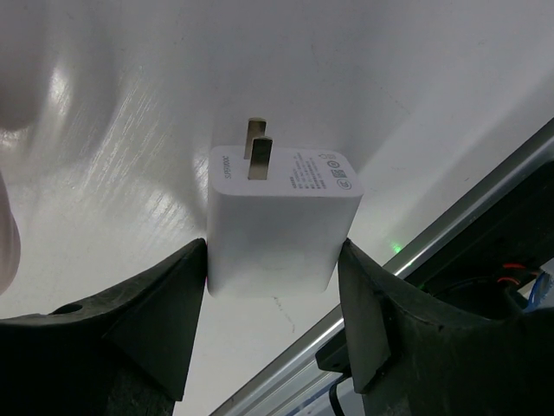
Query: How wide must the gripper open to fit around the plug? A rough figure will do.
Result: About 53 millimeters across.
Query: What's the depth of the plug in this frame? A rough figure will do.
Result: Around 117 millimeters.
